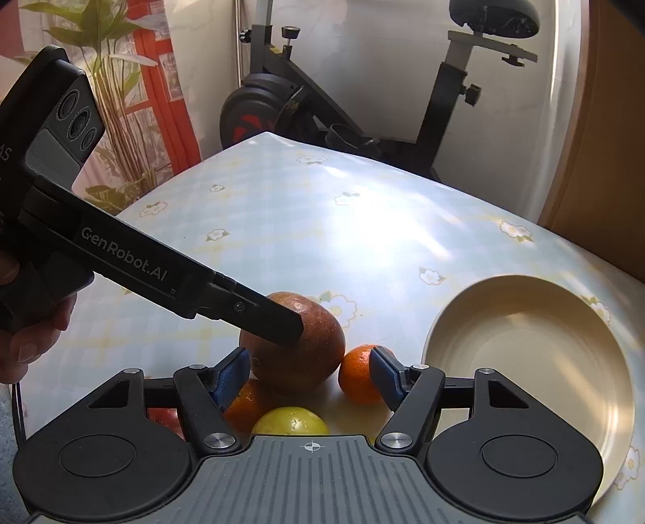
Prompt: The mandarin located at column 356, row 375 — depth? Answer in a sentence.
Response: From where the picture was taken, the mandarin located at column 356, row 375 is about 16.0 centimetres away.

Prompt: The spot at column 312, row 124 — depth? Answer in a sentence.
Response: From where the picture was taken, the spot at column 312, row 124 is about 83.6 centimetres away.

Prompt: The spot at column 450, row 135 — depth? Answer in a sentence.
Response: From where the picture was taken, the spot at column 450, row 135 is about 83.6 centimetres away.

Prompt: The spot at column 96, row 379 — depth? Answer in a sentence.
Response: From where the picture was taken, the spot at column 96, row 379 is about 20.9 centimetres away.

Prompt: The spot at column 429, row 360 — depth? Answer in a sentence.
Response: From where the picture was taken, the spot at column 429, row 360 is about 17.8 centimetres away.

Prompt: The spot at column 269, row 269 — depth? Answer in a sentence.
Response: From where the picture was taken, the spot at column 269, row 269 is about 28.1 centimetres away.

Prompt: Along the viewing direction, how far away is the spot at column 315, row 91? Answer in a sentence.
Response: The camera is separated from the spot at column 315, row 91 by 73.8 centimetres.

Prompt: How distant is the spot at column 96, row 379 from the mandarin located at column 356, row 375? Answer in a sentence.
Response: The direct distance between the mandarin located at column 356, row 375 and the spot at column 96, row 379 works out to 22.3 centimetres.

